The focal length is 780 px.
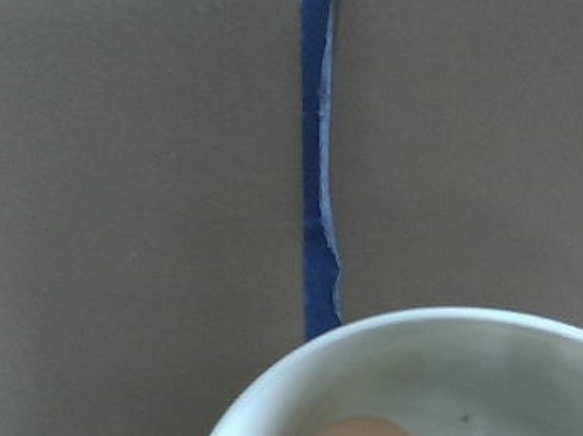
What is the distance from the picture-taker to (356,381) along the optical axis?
0.171 m

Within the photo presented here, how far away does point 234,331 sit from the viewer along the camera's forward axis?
203 mm

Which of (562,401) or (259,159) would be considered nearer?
(562,401)

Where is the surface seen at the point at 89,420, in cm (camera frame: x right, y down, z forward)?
(-5.6, 5.6, 22.2)

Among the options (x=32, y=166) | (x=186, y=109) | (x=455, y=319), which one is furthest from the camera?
(x=32, y=166)

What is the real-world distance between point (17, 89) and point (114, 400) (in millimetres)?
92

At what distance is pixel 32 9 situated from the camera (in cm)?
22.6

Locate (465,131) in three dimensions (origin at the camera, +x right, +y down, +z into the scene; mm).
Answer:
(40, -20, 177)

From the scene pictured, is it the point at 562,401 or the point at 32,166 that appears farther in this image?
the point at 32,166

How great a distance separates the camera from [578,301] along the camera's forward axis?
167mm

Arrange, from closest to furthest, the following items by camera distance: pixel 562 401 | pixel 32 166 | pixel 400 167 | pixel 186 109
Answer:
pixel 562 401 < pixel 400 167 < pixel 186 109 < pixel 32 166

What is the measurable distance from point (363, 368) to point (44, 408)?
0.354 feet

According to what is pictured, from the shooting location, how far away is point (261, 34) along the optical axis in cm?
19.7

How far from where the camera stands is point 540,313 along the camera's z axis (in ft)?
0.561

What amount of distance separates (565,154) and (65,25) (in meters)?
0.139

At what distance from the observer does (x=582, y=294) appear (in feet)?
0.548

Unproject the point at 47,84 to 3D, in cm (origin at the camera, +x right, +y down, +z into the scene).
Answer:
(-6.8, -3.7, 22.4)

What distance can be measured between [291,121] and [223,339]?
5.9 cm

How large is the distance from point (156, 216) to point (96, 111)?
3.4 cm

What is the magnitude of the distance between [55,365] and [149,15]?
0.101m

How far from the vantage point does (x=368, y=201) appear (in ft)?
0.612

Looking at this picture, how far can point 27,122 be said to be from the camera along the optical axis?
228 millimetres

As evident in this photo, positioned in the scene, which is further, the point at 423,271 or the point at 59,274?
the point at 59,274
